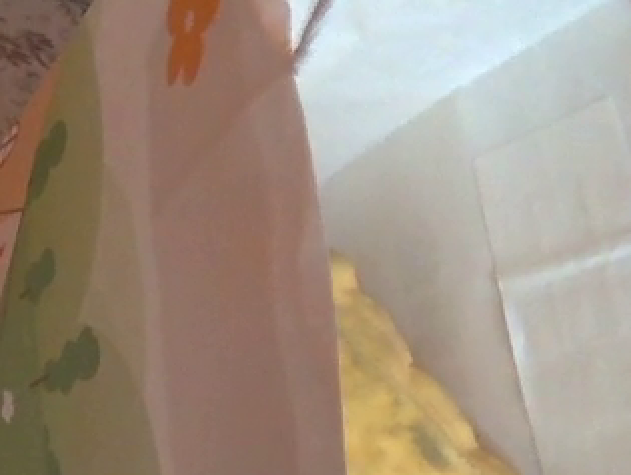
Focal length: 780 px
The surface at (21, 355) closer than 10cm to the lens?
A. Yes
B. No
B.
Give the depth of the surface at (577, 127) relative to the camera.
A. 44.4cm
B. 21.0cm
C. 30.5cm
B.
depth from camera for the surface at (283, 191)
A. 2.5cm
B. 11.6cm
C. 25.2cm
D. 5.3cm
B.
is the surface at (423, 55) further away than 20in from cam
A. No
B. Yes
A.
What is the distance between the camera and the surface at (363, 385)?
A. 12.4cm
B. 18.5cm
B.
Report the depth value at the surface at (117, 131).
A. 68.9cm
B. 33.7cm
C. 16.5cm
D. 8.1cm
C.
